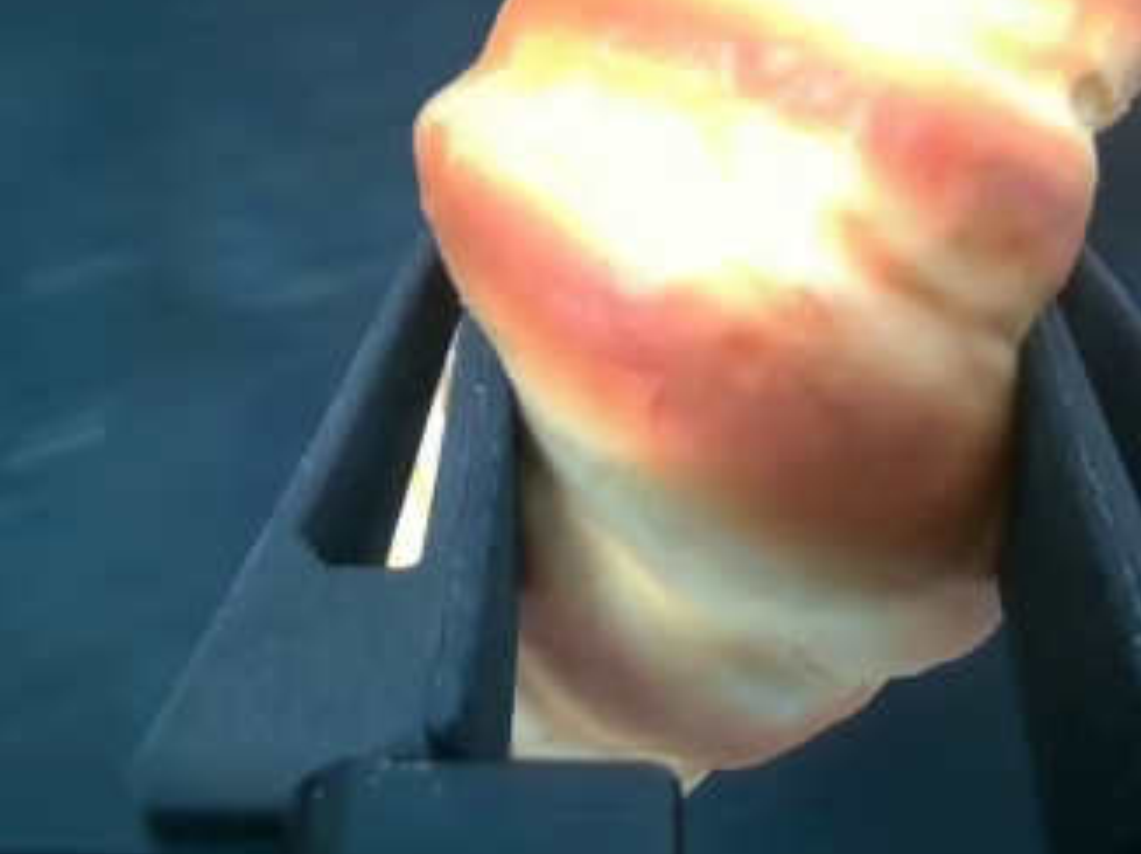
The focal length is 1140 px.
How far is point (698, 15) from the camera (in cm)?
9.1
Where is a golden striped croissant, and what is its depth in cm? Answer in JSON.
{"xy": [754, 145], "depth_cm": 8.7}
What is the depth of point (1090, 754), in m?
0.08
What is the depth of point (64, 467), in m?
0.23
